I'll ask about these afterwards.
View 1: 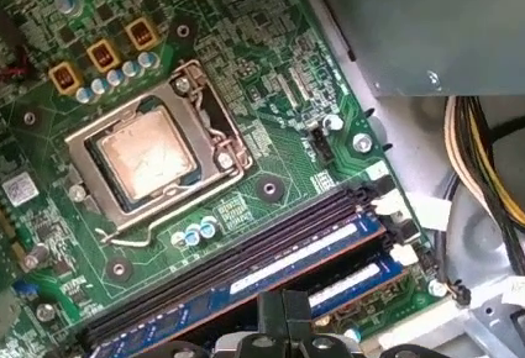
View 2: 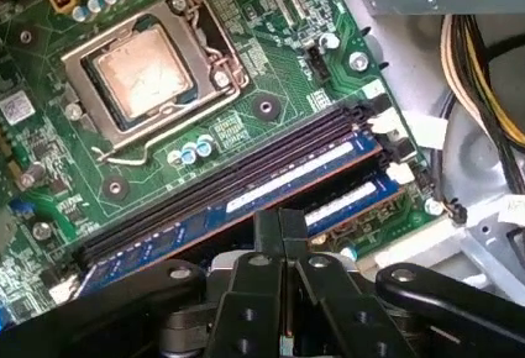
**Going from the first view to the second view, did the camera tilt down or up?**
down

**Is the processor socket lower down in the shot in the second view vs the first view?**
no

